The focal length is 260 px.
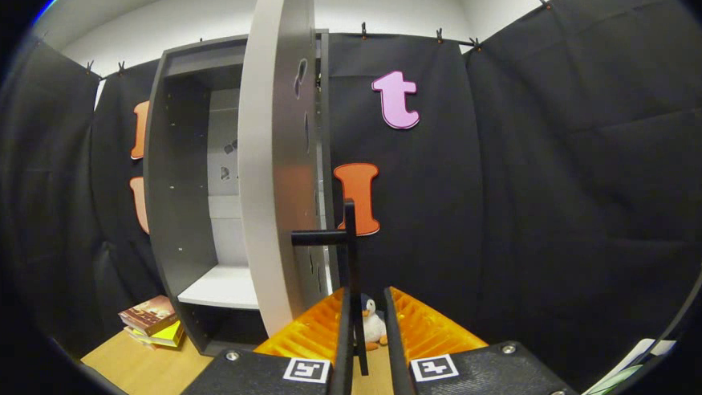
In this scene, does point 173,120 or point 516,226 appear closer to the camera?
point 173,120

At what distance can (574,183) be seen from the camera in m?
0.607

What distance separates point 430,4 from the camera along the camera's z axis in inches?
44.14

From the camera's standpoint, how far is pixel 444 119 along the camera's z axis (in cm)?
91.3

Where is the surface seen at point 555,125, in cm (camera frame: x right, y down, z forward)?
(67.5, -26.3, 64.7)

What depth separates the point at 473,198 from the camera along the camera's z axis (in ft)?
3.031

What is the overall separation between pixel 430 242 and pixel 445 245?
63 mm

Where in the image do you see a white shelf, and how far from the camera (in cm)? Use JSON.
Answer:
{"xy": [221, 287], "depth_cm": 50.9}

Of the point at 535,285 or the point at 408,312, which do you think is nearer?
the point at 408,312

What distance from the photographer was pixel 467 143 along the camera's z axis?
3.005 ft

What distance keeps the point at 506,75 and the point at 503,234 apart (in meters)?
0.716

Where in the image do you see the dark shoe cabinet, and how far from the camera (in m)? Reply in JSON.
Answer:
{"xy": [172, 203], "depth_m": 0.482}

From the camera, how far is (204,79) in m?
0.523

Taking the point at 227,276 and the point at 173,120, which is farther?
the point at 227,276

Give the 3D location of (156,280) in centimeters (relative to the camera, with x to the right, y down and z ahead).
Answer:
(-82.0, 41.2, 82.3)

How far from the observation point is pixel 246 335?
22.46 inches

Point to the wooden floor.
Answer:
(144, 368)

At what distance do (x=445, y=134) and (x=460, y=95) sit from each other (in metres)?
0.212

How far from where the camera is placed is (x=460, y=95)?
0.908m

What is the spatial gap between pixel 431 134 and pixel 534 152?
1.290ft

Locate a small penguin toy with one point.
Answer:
(374,323)
